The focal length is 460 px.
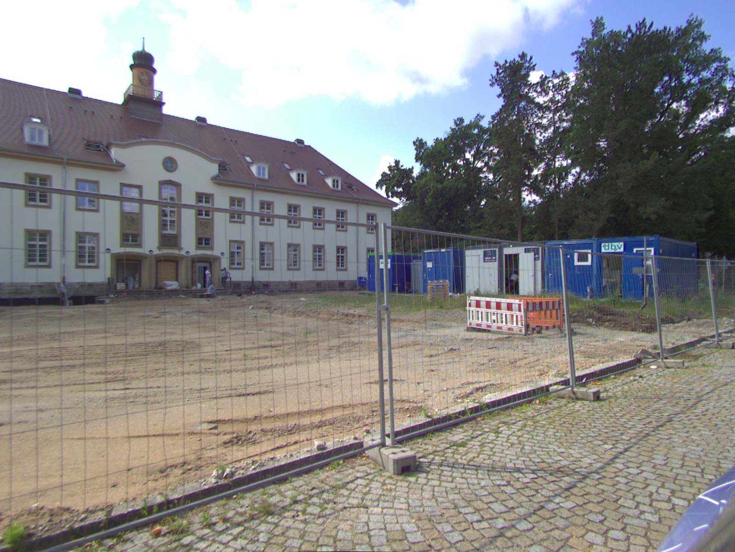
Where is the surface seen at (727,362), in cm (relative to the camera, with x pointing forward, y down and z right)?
(866, 152, 657)

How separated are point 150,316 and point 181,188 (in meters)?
18.4

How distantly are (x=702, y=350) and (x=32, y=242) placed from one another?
36305mm

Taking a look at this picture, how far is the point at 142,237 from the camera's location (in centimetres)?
3474

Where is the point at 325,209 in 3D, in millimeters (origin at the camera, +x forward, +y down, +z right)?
(46399, -6481, -4266)

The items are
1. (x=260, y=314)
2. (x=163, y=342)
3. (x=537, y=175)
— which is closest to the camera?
(x=163, y=342)

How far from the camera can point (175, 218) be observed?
36.6 meters

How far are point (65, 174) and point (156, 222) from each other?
22.4ft

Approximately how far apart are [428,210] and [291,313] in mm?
56289

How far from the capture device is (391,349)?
12.1 meters

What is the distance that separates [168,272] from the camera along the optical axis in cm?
3671

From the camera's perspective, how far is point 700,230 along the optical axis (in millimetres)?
47851

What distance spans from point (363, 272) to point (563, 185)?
21319mm

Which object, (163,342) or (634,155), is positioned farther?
(634,155)

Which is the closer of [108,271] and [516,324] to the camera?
[516,324]

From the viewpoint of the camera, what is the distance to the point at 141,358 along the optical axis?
1091cm

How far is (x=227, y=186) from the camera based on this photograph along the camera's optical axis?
129 ft

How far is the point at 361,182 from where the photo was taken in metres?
53.0

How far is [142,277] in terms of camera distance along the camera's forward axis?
35.0 metres

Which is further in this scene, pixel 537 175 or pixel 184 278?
pixel 537 175

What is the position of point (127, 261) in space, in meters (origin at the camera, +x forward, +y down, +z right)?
(36.24, -1.17, -19.49)

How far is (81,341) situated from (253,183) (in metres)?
28.7

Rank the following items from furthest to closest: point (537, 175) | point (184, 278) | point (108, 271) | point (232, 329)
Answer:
point (537, 175)
point (184, 278)
point (108, 271)
point (232, 329)
